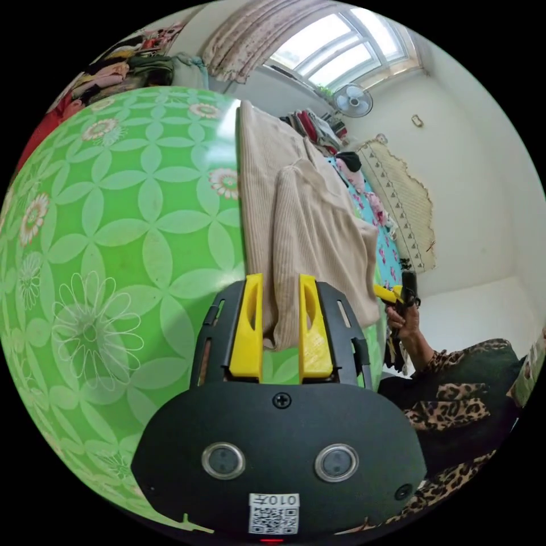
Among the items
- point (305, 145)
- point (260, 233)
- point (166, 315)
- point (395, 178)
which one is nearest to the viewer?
point (166, 315)

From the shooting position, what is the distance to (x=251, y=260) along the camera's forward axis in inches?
8.02

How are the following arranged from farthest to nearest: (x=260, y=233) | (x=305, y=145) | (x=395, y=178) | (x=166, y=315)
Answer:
(x=395, y=178) > (x=305, y=145) > (x=260, y=233) > (x=166, y=315)

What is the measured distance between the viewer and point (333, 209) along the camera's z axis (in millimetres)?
344

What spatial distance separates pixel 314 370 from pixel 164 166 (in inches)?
10.94

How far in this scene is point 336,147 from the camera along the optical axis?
919mm

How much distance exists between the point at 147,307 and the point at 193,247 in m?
0.085

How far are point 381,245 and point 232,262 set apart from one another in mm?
2033

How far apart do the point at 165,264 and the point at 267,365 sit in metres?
0.171

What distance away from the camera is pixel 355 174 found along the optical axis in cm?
151.6

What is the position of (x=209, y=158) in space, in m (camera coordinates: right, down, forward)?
(-0.106, -0.193, 0.201)

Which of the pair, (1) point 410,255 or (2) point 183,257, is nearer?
(2) point 183,257

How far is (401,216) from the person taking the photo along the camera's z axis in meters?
1.898

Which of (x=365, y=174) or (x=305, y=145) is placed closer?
(x=305, y=145)

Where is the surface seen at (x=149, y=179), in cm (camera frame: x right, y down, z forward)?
(-16.3, -12.9, 14.3)

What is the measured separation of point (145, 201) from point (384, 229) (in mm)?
2547

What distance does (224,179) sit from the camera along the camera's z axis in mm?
211

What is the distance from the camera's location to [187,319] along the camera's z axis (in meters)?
0.151

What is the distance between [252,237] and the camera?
0.212 metres

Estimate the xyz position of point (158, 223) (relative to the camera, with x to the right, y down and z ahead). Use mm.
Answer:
(-134, -64, 148)

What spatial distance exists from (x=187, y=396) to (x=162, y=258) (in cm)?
15.0

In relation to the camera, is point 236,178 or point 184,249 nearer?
point 184,249

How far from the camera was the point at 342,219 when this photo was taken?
0.346 meters
